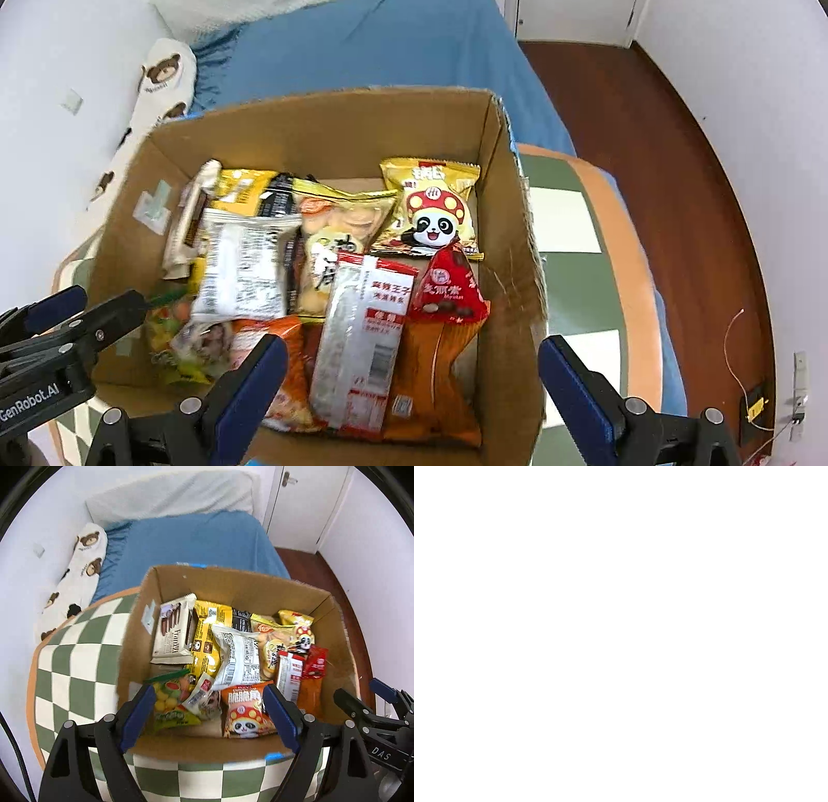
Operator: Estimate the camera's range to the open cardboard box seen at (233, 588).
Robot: 0.252 m
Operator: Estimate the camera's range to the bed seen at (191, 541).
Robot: 0.896 m
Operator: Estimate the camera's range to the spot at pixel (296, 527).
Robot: 1.276 m
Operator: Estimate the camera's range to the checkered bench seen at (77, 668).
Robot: 0.237 m
